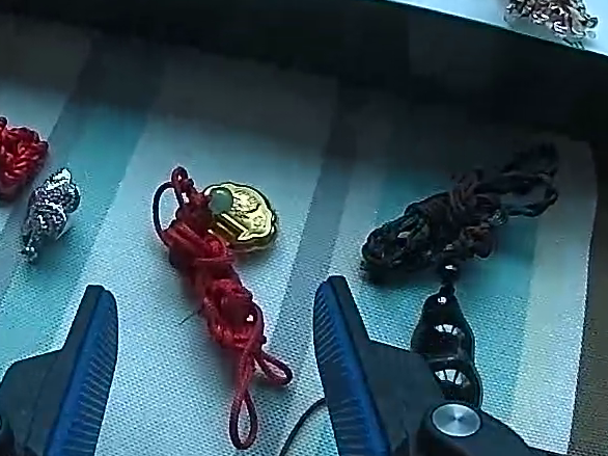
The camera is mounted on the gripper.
If y coordinates were measured upward from the bottom edge of the photo, which of the black bell-shaped charm @ (442, 337) or the gold charm @ (246, 219) would have the larger y?
Answer: the gold charm
In a swap of the gold charm @ (246, 219) and the black bell-shaped charm @ (442, 337), is the black bell-shaped charm @ (442, 337)'s trip across the image toward the left or right?
Answer: left
If a robot asked for the leftmost of the black bell-shaped charm @ (442, 337) and the gold charm @ (246, 219) picked the black bell-shaped charm @ (442, 337), did it make a mistake?
Answer: yes
Ranking the objects by how close they appear to the image's bottom edge, closest first, does the black bell-shaped charm @ (442, 337) rank above the gold charm @ (246, 219)?
Answer: yes
